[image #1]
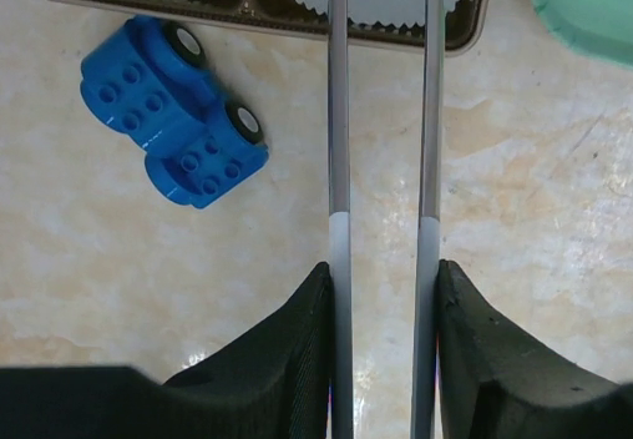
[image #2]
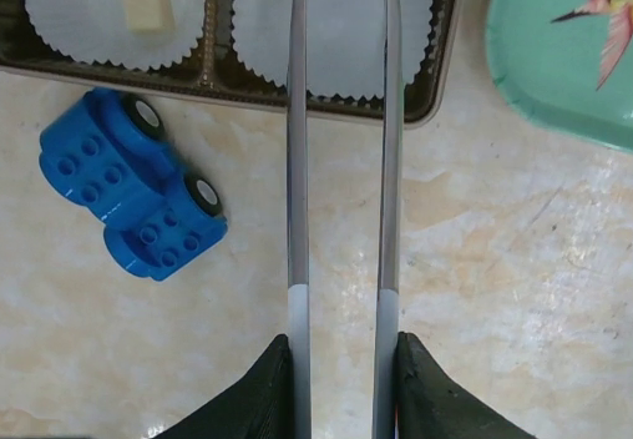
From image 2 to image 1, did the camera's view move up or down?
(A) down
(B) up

A

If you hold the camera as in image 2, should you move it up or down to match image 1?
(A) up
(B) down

B

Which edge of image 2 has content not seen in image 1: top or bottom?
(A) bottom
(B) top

B

